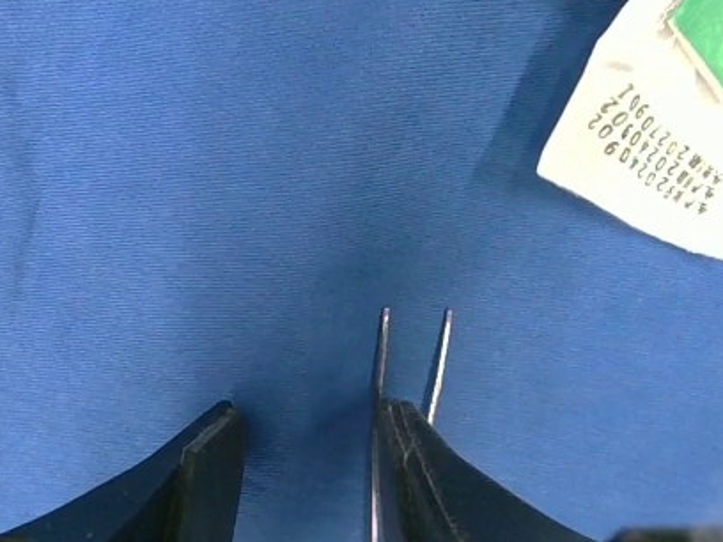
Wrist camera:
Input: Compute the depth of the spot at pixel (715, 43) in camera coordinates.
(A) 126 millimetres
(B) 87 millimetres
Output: (A) 126 millimetres
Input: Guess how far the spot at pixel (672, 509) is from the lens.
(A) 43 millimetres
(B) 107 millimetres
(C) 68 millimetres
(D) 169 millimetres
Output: (D) 169 millimetres
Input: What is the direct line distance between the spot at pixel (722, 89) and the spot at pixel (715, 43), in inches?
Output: 0.4 inches
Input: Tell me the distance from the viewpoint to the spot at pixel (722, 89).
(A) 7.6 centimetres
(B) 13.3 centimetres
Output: (B) 13.3 centimetres
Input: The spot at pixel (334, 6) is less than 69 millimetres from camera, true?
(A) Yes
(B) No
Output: (B) No
